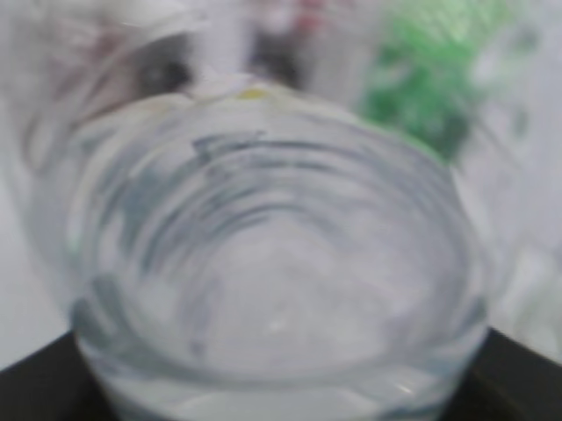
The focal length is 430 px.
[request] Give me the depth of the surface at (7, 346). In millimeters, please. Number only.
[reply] 182
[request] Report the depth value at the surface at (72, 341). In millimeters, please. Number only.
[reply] 78
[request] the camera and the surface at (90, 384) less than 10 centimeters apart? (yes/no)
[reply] Yes
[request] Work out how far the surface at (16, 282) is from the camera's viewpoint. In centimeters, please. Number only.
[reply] 20
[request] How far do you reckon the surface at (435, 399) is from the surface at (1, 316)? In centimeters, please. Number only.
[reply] 19
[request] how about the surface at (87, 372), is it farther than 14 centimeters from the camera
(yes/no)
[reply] No
